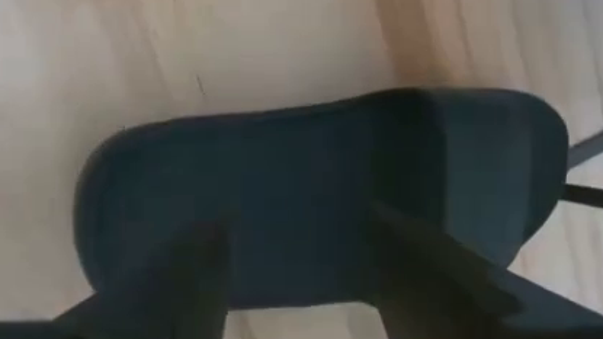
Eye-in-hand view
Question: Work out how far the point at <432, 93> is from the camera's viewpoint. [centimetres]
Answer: 18.9 centimetres

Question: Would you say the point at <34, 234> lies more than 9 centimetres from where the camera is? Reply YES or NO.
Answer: YES

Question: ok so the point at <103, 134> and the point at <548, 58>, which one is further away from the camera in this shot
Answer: The point at <548, 58>

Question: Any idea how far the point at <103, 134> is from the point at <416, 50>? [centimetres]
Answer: 15.4 centimetres

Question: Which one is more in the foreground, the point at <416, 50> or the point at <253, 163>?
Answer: The point at <253, 163>

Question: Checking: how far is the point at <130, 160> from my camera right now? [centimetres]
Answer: 15.8 centimetres

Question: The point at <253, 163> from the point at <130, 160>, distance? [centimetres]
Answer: 4.4 centimetres

